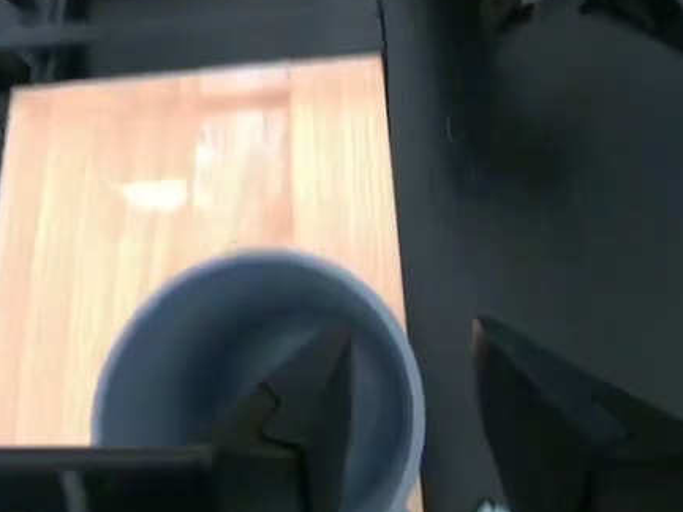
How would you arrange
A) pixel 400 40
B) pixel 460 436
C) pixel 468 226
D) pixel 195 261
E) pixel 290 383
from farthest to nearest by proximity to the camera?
pixel 400 40, pixel 468 226, pixel 460 436, pixel 195 261, pixel 290 383

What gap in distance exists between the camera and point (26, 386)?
0.792ft

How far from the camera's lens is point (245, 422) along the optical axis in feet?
0.208

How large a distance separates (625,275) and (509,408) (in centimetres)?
33.3

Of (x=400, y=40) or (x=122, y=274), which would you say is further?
(x=400, y=40)

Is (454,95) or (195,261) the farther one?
(454,95)

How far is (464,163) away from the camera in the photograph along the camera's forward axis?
39.9 centimetres

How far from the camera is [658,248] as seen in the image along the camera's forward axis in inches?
14.34

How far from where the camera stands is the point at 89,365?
0.791 feet

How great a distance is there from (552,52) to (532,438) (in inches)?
16.58

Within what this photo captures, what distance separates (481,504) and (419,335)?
0.386 feet

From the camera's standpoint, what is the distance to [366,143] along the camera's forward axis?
10.10 inches

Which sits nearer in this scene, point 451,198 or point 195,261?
point 195,261

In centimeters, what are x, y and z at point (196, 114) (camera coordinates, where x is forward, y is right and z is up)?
(27.0, -7.5, 7.4)

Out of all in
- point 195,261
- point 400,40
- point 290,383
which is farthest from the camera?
point 400,40

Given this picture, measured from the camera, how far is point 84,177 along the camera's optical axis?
0.877 ft

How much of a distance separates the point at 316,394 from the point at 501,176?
14.06 inches

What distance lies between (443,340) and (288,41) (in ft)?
0.939

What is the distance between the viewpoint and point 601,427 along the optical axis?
0.197ft

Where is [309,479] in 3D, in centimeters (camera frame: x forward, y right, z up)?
(6.2, -0.4, -2.7)

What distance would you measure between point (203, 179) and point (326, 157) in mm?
63

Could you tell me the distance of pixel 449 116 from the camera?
411 mm

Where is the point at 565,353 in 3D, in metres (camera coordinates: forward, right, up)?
(0.353, 0.158, -0.069)
